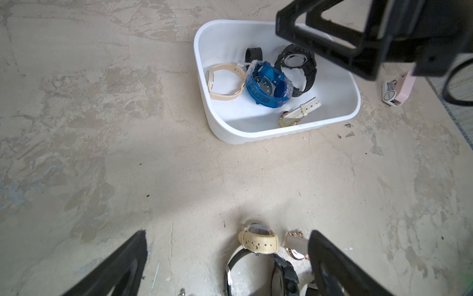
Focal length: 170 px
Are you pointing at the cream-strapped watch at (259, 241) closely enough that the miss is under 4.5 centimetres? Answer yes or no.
no

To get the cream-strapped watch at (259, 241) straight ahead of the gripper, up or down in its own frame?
down

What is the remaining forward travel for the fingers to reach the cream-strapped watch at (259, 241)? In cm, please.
5

